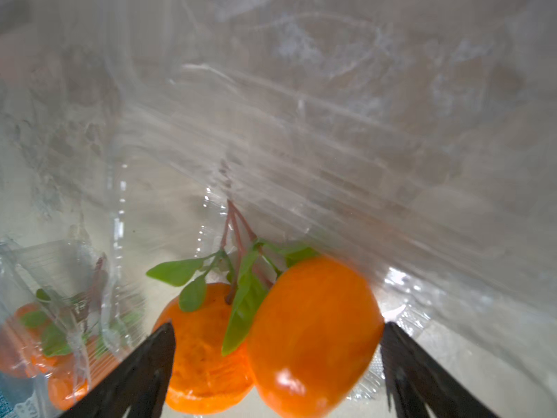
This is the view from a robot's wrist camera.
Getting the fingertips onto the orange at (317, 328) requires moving 0.6 inches right, 0.4 inches up and 0.1 inches back.
